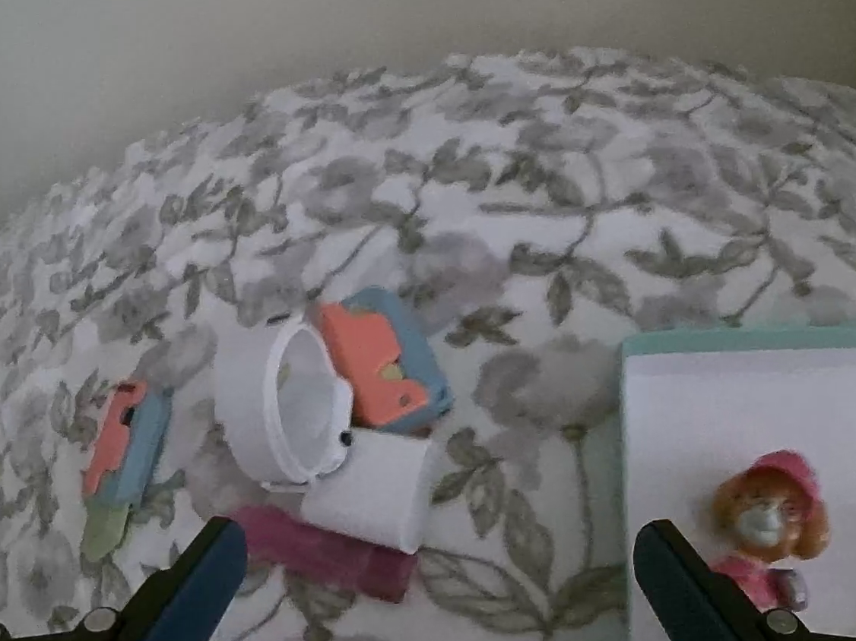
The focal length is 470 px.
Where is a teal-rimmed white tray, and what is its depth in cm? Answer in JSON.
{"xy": [808, 339], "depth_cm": 15.7}
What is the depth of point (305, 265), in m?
0.25
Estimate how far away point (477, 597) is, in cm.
16.6
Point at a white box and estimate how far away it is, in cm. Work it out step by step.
Pixel: (370, 495)
Edge pixels: (356, 538), (388, 432)
Size in pixels = √((388 − 356)² + (538 − 432)²) = 111 px
Actual size ≈ 4.1 cm
Distance = focal length × actual size / size in pixels = 470 × 4.1 / 111 = 17.4 cm
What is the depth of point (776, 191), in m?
0.22
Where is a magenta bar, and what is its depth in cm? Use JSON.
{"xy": [324, 551], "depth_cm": 17.5}
